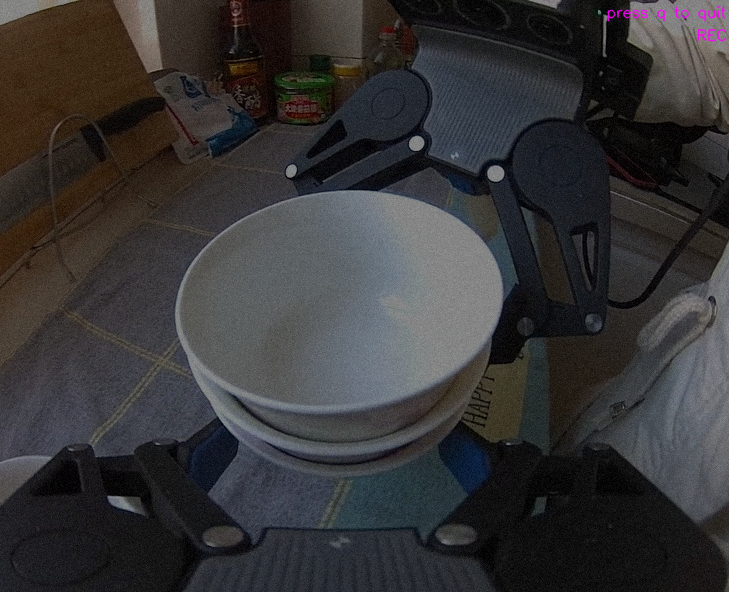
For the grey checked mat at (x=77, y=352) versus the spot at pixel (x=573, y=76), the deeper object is the grey checked mat at (x=77, y=352).
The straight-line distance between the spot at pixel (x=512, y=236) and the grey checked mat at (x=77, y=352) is twelve inches.
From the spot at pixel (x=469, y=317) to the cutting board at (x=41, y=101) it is eighteen inches.
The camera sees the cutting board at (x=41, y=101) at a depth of eleven inches.
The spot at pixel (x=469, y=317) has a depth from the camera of five inches.
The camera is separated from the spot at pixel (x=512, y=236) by six inches.
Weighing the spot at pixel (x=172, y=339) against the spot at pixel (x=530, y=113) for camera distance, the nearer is the spot at pixel (x=530, y=113).
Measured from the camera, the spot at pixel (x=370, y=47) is twenty-six inches away.
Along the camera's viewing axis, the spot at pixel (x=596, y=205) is five inches out.
